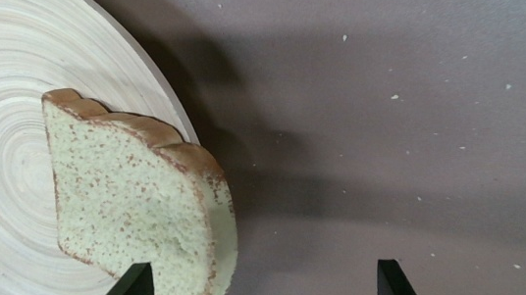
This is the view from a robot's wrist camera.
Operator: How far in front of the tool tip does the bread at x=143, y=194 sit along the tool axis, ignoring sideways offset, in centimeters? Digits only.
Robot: 4.0
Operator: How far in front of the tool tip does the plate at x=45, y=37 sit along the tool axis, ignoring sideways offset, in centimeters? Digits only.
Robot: 7.9
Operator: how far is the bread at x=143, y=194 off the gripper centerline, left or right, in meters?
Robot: left by 0.067
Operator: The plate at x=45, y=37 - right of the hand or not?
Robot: no
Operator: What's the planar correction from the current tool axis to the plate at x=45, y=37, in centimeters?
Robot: left by 13.7 / up by 10.8
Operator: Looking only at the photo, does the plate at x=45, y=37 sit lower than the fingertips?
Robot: no
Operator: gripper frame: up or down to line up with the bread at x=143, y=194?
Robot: up
